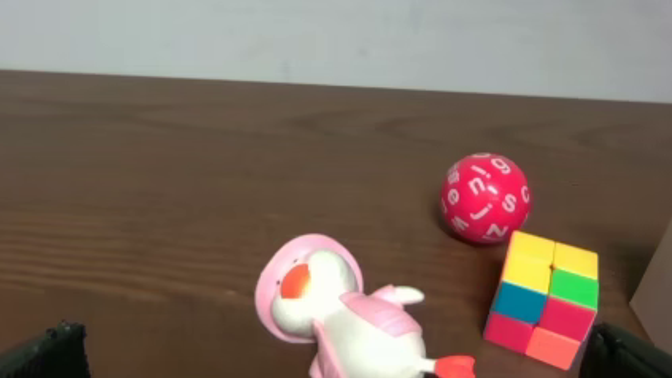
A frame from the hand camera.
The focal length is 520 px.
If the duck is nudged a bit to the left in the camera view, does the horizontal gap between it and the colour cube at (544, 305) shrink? No.
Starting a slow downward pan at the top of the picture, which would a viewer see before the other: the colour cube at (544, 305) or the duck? The colour cube.
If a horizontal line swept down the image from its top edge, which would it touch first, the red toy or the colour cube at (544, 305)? The red toy.
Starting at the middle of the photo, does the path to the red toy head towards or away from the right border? Towards.
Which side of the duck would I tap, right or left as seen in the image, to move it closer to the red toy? Left.
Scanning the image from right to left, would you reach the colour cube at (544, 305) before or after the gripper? Before.
